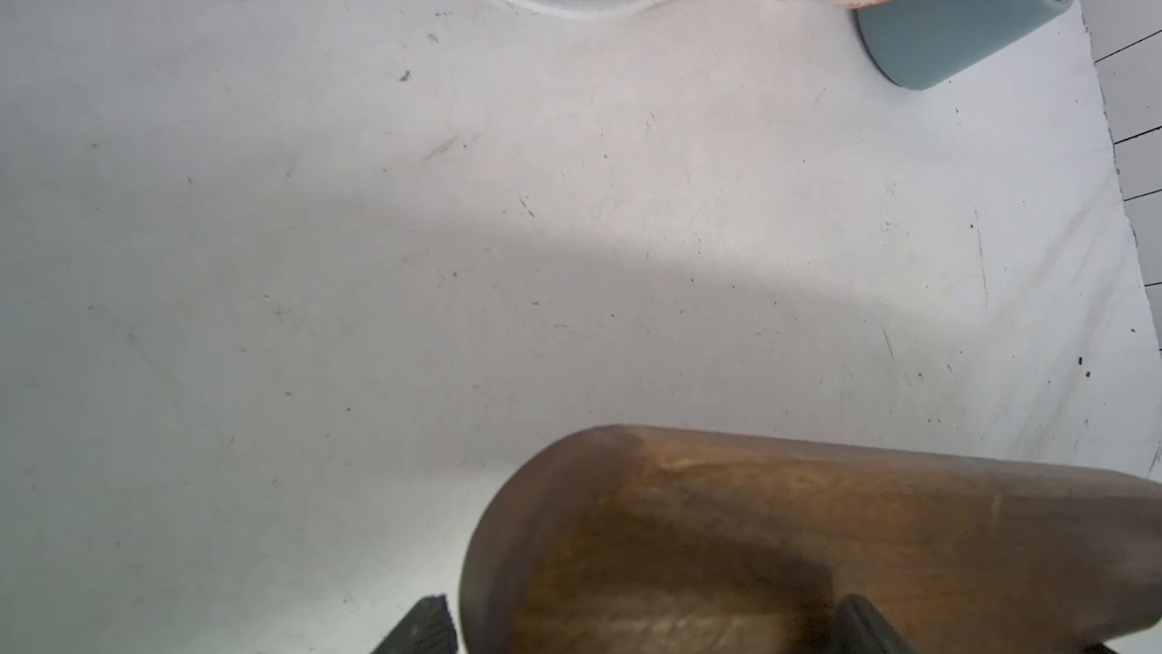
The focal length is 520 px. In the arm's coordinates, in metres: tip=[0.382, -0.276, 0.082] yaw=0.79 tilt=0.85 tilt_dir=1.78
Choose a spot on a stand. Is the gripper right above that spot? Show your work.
Stand: at (746, 563)
Where the gripper would land: (632, 619)
Error right in the picture: about 0.008 m
Error up in the picture: about 0.012 m
Picture right, in the arm's axes = (cos(yaw), sin(yaw)) = (cos(0.79), sin(0.79)) = (0.704, 0.710)
Picture up, in the arm's axes = (-sin(yaw), cos(yaw)) = (-0.710, 0.704)
Move = error right * picture right + error up * picture up = 0.008 * (0.704, 0.710) + 0.012 * (-0.710, 0.704) = (-0.003, 0.014) m
New position = tip + move = (0.382, -0.276) + (-0.003, 0.014) = (0.379, -0.262) m
Distance to move = sqrt((-0.003)^2 + 0.014^2) = 0.014 m
Lined up (within 0.02 m)? 0.014 < 0.02, so yes
